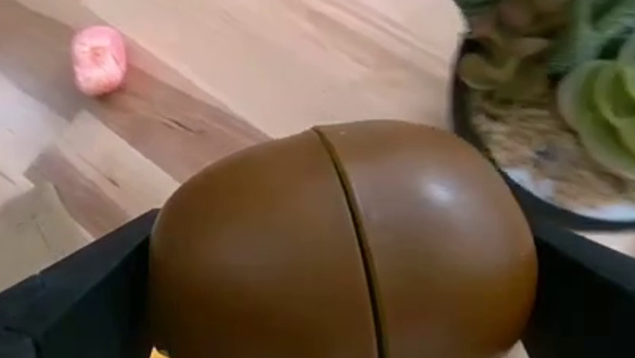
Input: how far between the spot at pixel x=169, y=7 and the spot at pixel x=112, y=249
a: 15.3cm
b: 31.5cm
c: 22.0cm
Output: c
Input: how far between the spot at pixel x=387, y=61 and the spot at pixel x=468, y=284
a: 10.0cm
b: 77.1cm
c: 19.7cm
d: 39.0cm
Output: c
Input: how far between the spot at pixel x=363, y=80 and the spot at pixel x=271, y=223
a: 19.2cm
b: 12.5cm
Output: a
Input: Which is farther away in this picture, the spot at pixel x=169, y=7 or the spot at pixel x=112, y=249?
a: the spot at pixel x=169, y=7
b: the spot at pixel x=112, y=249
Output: a
